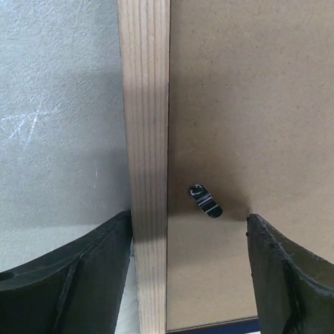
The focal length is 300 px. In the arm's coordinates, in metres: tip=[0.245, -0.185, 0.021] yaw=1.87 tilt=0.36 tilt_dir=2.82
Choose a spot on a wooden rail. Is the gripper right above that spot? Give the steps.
Wooden rail: at (145, 104)
Spot straight below the gripper: (188, 213)
Offset right in the image ≈ -0.017 m
Offset up in the image ≈ 0.062 m
Image right, in the arm's axes = (cos(yaw), sin(yaw)) = (cos(1.87), sin(1.87)) = (-0.295, 0.956)
Image up, in the arm's axes = (-sin(yaw), cos(yaw)) = (-0.956, -0.295)
Move = offset right × image right + offset up × image up = -0.017 × (-0.295, 0.956) + 0.062 × (-0.956, -0.295) = (-0.054, -0.035) m
New position = tip + move = (0.245, -0.185) + (-0.054, -0.035) = (0.191, -0.220) m
Length of the move = √((-0.054)² + (-0.035)²) = 0.064 m
Lined up (within 0.02 m)? 0.064 ≥ 0.02, so no
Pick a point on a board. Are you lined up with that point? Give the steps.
Board: at (324, 104)
Spot straight below the gripper: (188, 213)
Offset right in the image ≈ 0.063 m
Offset up in the image ≈ 0.054 m
Image right, in the arm's axes = (cos(yaw), sin(yaw)) = (cos(1.87), sin(1.87)) = (-0.295, 0.956)
Image up, in the arm's axes = (-sin(yaw), cos(yaw)) = (-0.956, -0.295)
Move = offset right × image right + offset up × image up = 0.063 × (-0.295, 0.956) + 0.054 × (-0.956, -0.295) = (-0.070, 0.044) m
New position = tip + move = (0.245, -0.185) + (-0.070, 0.044) = (0.175, -0.141) m
Length of the move = √((-0.070)² + 0.044²) = 0.083 m
Lined up (within 0.02 m)? 0.083 ≥ 0.02, so no
